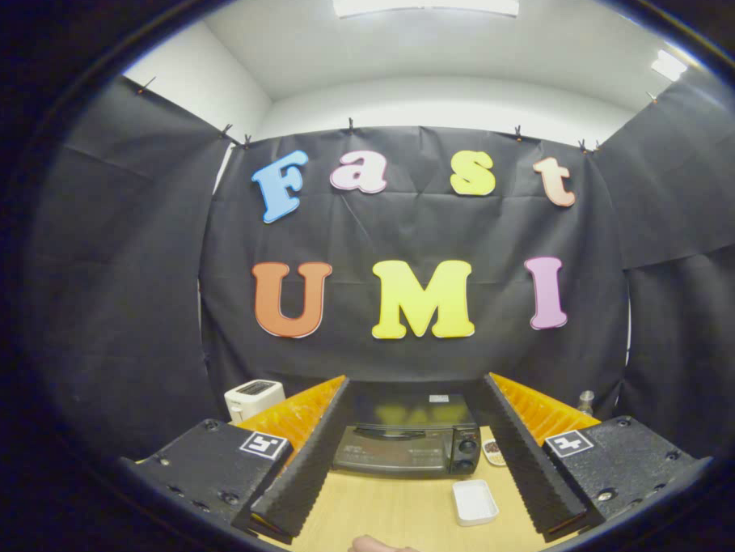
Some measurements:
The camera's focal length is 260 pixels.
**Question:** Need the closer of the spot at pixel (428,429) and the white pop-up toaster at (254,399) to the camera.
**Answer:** the spot at pixel (428,429)

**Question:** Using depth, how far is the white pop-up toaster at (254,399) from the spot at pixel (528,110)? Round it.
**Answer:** 200 centimetres

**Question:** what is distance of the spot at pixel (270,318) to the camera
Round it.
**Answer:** 89 centimetres

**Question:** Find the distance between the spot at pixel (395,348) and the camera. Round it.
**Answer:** 82 centimetres

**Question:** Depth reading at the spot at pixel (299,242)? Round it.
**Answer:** 95 centimetres

